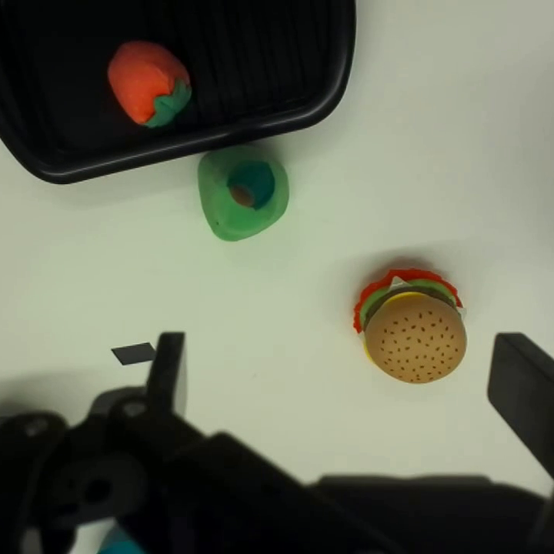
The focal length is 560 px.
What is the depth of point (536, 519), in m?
0.079
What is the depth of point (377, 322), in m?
0.378
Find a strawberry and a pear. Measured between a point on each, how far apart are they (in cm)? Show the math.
Strawberry: pixel (143, 77), depth ≈ 34.7 cm
Pear: pixel (228, 212), depth ≈ 35.1 cm
Gap across the image ≈ 9.8 cm
Depth gap = 35.1 - 34.7 = 0.4 cm
Total distance = √(gap across the image² + depth gap²) = √(9.8² + 0.4²) = 9.8 cm
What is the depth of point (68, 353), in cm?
50.3
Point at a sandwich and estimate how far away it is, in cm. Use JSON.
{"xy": [415, 335], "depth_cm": 36.9}
